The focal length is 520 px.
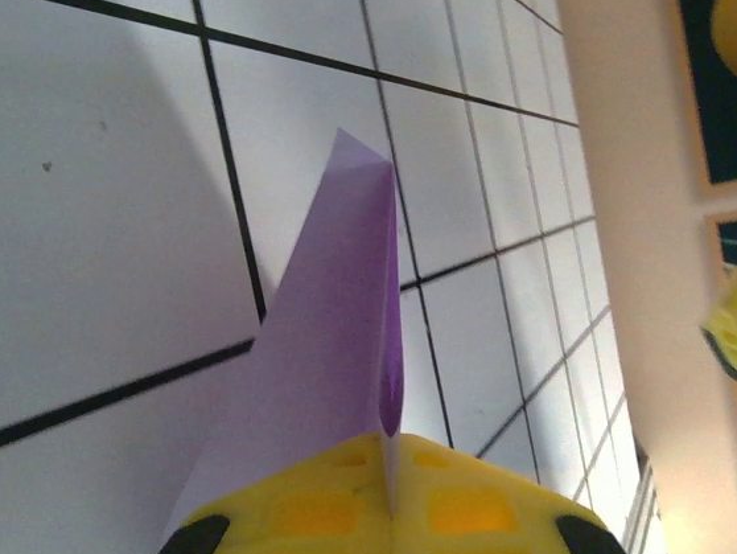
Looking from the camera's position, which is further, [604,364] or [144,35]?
[604,364]

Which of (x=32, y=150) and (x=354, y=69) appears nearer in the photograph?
(x=32, y=150)

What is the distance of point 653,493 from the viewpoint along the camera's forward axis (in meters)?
0.637

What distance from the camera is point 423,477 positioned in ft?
0.244

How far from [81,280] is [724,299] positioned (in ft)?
0.803

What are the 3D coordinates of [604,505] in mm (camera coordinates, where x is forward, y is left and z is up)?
(458, -209, -202)

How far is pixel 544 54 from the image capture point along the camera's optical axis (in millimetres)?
490

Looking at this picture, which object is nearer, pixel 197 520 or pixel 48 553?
pixel 197 520

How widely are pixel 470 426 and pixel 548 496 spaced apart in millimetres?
215

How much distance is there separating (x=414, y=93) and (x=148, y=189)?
0.169 meters

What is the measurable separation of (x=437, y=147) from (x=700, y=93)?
0.436m

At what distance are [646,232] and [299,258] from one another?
1.779 feet

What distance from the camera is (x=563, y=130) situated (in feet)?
1.669

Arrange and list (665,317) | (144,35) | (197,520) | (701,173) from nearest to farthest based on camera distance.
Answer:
(197,520)
(144,35)
(701,173)
(665,317)

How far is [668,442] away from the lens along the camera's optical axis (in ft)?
2.055

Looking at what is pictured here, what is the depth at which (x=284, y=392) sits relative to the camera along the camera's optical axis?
0.538ft

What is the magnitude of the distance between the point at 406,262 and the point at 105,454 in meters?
0.152

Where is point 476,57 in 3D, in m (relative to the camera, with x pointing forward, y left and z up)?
(0.348, -0.073, 0.148)

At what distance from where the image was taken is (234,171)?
0.553 feet

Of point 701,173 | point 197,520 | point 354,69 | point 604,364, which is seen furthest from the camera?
point 701,173

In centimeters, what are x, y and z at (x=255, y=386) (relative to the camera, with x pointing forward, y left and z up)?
(16.3, 3.5, -3.4)

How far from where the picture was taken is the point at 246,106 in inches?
6.91

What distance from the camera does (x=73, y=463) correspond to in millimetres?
120
